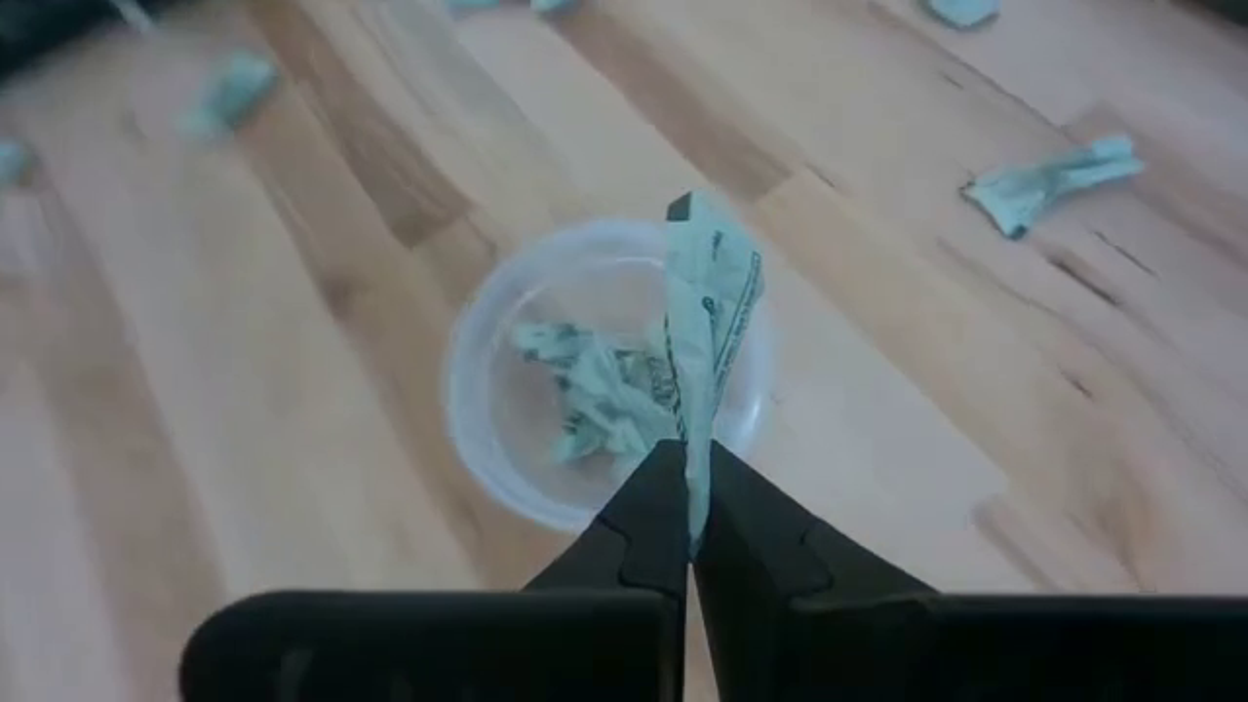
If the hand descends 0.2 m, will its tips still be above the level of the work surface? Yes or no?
no
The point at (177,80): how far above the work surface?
0.000 m
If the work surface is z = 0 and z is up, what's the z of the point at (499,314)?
0.047 m
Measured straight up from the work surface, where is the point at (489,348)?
0.044 m
